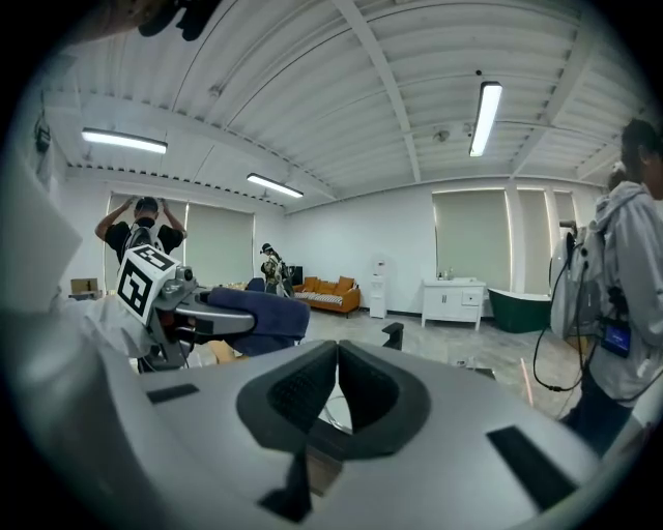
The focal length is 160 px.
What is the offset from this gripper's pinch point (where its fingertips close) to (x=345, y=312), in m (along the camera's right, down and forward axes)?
(0.169, 0.936, 3.000)

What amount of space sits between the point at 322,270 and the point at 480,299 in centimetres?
340.9

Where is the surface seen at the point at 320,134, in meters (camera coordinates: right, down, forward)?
(-0.225, -1.724, 1.710)

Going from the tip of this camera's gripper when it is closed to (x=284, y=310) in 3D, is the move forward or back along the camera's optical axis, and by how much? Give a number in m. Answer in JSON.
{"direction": "forward", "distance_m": 0.105}

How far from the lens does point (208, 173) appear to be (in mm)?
2179

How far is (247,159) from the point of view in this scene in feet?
6.804

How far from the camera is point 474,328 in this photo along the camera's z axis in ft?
6.589

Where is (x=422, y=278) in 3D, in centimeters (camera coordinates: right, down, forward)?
(166.9, 29.9, 285.7)

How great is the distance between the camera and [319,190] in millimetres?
3161

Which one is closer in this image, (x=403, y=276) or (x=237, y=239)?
(x=403, y=276)

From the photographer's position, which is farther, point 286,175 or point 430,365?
point 286,175

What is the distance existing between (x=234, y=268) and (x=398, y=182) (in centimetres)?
430.5

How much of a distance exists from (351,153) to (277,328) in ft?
8.881

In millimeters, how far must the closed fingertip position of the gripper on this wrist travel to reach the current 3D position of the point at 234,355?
1337

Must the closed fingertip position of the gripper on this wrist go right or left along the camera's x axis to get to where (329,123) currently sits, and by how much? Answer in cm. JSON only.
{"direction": "left", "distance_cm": 8.7}

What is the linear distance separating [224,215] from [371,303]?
4088mm

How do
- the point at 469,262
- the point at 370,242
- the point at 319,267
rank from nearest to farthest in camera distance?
the point at 469,262 → the point at 370,242 → the point at 319,267

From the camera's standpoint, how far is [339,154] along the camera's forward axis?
2194 millimetres

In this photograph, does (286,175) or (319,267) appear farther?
(319,267)

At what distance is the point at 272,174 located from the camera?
266.2 centimetres

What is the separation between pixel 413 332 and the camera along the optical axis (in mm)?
2259

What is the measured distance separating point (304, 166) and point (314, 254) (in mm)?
2236

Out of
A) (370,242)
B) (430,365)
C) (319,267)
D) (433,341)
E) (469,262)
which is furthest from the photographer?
(319,267)

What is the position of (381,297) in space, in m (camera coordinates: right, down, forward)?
(0.875, 0.670, 2.993)

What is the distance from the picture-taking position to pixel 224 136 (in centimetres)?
137.5

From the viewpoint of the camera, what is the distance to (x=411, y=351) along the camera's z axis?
1.772 m

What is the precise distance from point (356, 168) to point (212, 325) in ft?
10.165
